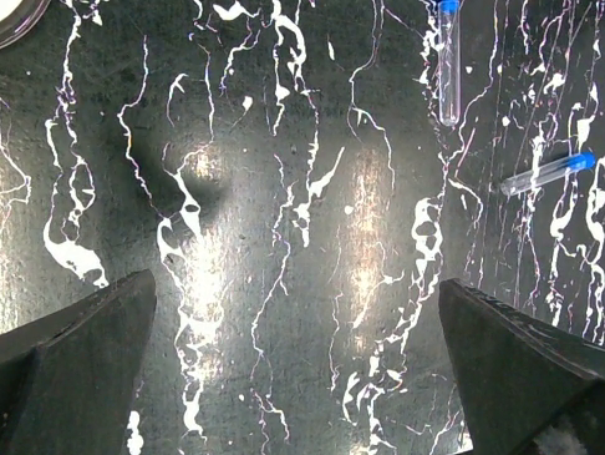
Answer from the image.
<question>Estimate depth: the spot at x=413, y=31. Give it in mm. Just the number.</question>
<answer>300</answer>
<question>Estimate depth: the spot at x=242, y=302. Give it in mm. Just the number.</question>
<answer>288</answer>
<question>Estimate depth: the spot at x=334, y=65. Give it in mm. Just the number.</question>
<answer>284</answer>
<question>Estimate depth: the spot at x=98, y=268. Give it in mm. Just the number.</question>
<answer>254</answer>
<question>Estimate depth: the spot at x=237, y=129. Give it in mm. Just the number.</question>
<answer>269</answer>
